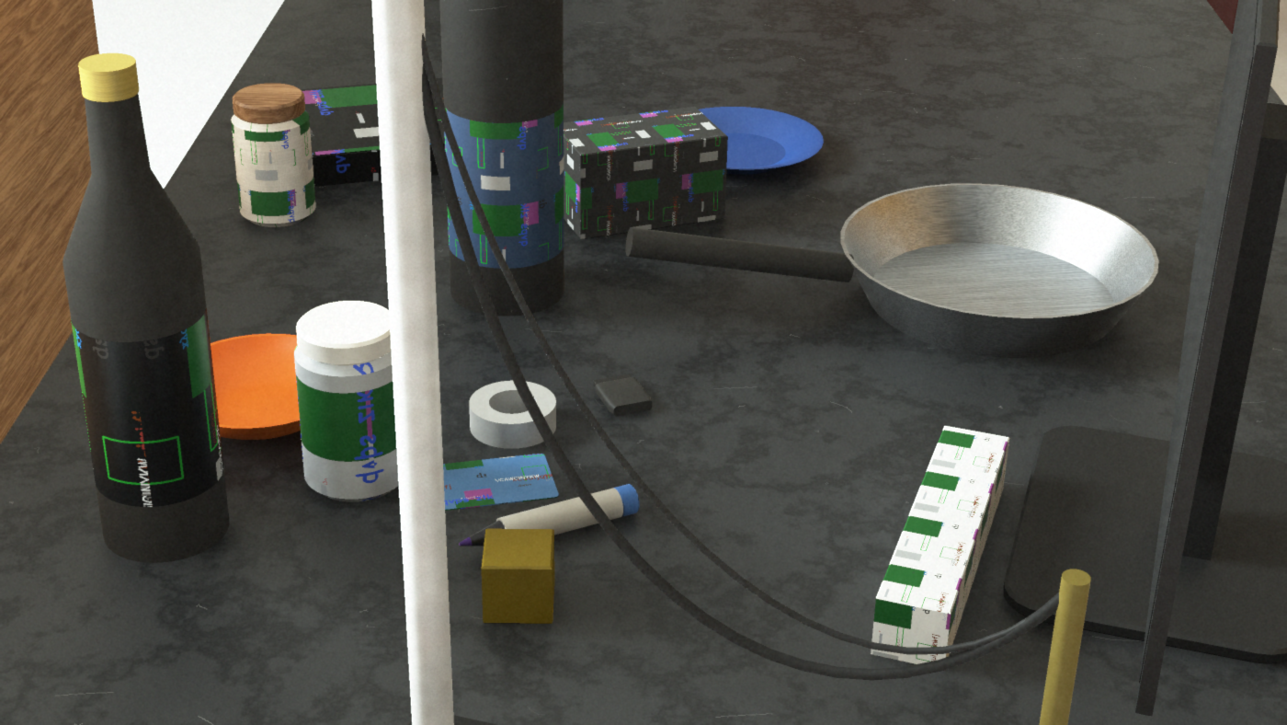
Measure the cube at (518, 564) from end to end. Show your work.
True span ≈ 5.4 cm
Opposite edges: (518, 529), (518, 623)
Span in pixels = 623 - 529 = 94 px
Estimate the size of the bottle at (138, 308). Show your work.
True span ≈ 30.6 cm
Opposite edges: (102, 53), (175, 560)
Span in pixels = √((175 - 102)² + (560 - 53)²) = 512 px
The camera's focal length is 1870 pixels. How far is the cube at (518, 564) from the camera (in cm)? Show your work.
Depth = focal length · true span / span in pixels = 1870 · 5.4 / 94 = 107.4 cm
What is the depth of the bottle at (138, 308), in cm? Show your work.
Depth = focal length · true span / span in pixels = 1870 · 30.6 / 512 = 111.8 cm
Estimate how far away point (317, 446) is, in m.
1.161
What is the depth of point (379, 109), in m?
0.774
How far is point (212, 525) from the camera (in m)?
1.130
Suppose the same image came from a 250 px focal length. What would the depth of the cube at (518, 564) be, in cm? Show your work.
Depth = focal length · true span / span in pixels = 250 · 5.4 / 94 = 14.4 cm
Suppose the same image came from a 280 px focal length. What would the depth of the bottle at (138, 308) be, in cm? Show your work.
Depth = focal length · true span / span in pixels = 280 · 30.6 / 512 = 16.7 cm
